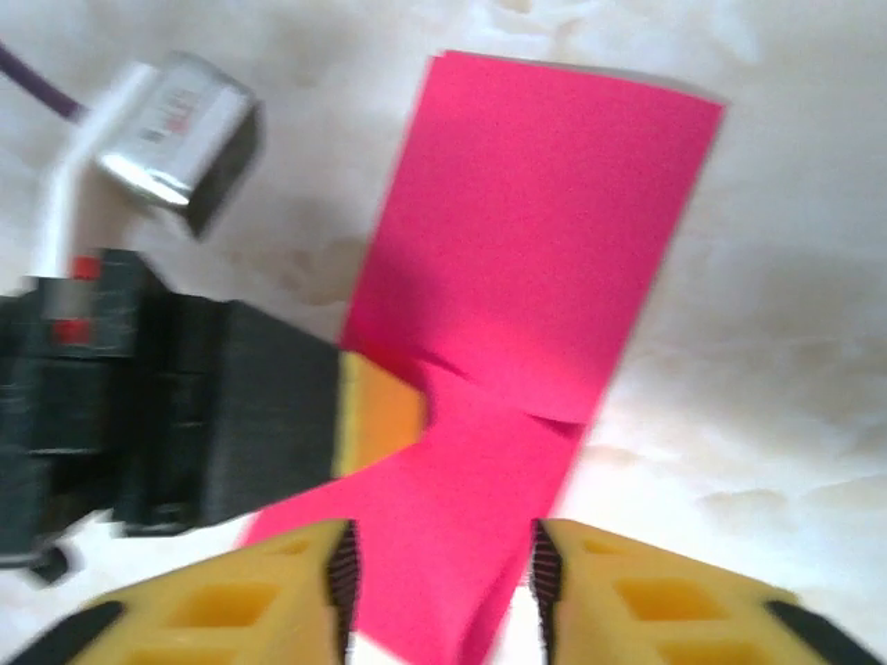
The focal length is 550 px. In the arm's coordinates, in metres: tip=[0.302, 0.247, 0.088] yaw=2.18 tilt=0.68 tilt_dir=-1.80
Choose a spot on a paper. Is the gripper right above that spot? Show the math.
Paper: at (541, 190)
Going straight down, the gripper lands at: (571, 465)
Gap right in the image ≈ -0.008 m
Gap up in the image ≈ 0.084 m
Image right, in the arm's axes = (cos(yaw), sin(yaw)) = (cos(2.18), sin(2.18)) = (-0.572, 0.820)
Image up, in the arm's axes = (-sin(yaw), cos(yaw)) = (-0.820, -0.572)
Move = gap right × image right + gap up × image up = -0.008 × (-0.572, 0.820) + 0.084 × (-0.820, -0.572) = (-0.064, -0.055) m
New position = tip + move = (0.302, 0.247) + (-0.064, -0.055) = (0.238, 0.192) m
Distance to move = √((-0.064)² + (-0.055)²) = 0.084 m
Lined up (within 0.02 m)? 0.084 ≥ 0.02, so no
